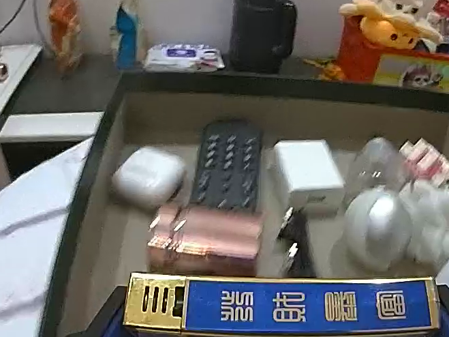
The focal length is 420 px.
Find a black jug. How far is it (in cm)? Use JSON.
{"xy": [263, 27], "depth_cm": 93.7}
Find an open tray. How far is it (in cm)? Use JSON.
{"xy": [84, 174], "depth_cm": 21.6}
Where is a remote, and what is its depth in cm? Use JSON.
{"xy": [229, 167], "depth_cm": 28.4}
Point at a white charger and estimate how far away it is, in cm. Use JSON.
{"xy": [307, 177], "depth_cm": 27.9}
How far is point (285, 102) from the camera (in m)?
0.323
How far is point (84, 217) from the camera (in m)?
0.214
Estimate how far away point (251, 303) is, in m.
0.099
